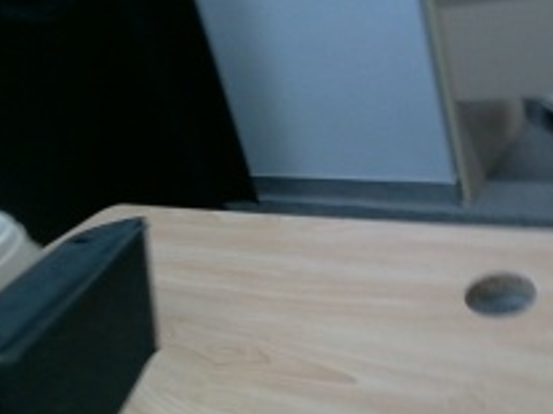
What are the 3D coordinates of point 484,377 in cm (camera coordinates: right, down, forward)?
(12.3, 10.1, 33.0)

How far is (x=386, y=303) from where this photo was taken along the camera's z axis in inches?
16.66

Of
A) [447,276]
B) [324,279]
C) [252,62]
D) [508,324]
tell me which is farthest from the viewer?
[252,62]

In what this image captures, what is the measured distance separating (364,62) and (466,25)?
1.028 ft

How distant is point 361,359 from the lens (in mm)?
381

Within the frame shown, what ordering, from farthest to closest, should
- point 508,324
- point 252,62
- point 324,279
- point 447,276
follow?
point 252,62, point 324,279, point 447,276, point 508,324

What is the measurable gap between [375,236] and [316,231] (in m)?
0.067

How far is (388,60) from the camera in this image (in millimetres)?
1566

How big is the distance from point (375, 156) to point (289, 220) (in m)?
1.223

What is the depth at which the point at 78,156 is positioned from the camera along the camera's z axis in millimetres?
1716

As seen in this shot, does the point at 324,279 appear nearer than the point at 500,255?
No

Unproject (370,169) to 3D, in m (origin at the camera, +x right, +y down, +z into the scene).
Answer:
(0.298, -0.118, 1.808)

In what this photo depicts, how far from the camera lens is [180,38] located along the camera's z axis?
1.640m

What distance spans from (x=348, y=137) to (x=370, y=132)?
0.080 metres

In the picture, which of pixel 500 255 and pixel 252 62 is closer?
pixel 500 255

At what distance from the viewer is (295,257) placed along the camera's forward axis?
1.723ft

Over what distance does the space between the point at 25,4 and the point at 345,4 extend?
0.813 m

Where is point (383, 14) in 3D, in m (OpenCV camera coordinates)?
(0.284, -0.507, 1.504)

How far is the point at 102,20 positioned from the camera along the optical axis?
166.1 cm

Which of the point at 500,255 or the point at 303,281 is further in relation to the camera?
the point at 303,281

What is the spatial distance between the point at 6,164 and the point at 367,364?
4.696 feet

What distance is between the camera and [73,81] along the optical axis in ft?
5.463

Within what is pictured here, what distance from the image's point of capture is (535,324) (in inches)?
13.91
